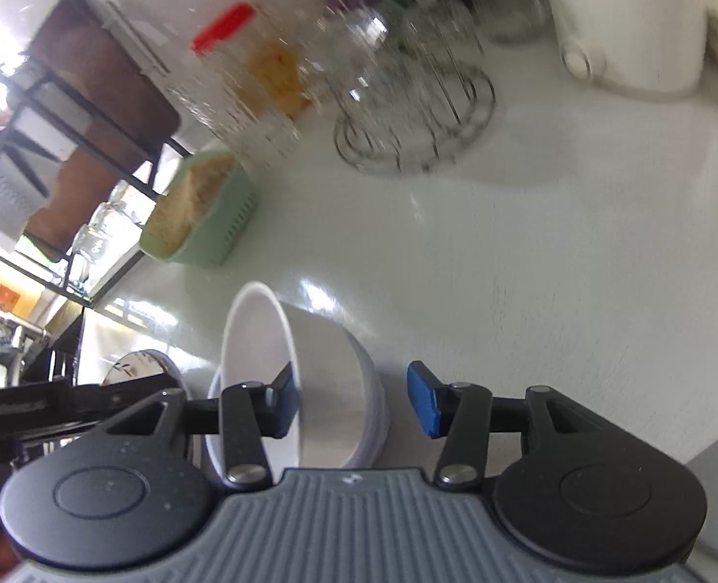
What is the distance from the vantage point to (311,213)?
0.333m

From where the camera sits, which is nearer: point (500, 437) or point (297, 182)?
point (500, 437)

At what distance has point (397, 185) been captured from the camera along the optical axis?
0.979 ft

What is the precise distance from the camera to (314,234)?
1.048ft

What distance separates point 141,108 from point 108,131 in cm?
5.5

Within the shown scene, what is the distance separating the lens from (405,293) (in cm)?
25.5

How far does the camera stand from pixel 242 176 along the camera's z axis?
0.337 meters

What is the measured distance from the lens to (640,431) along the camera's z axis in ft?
0.478

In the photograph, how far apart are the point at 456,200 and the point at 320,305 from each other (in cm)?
13.5

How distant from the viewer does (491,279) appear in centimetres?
22.9

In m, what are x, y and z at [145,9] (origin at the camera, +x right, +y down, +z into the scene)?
(-0.283, -0.373, 0.302)

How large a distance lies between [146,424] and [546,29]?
459 millimetres

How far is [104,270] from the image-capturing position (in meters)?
0.512

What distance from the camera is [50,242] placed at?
46.3cm

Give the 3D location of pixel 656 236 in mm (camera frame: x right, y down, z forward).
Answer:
(201, -36, 179)

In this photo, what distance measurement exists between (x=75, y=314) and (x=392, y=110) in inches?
28.56

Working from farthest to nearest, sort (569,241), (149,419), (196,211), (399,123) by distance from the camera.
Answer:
(196,211) > (399,123) > (569,241) > (149,419)

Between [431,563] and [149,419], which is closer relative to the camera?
[431,563]

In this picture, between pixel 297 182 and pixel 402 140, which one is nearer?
pixel 402 140

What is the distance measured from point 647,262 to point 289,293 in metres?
0.279

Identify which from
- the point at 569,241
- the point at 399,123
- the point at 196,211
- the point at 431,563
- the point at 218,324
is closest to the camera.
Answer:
the point at 431,563

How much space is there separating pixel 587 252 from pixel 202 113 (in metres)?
0.388

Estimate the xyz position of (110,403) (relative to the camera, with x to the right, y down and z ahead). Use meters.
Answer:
(-0.115, 0.053, 0.132)
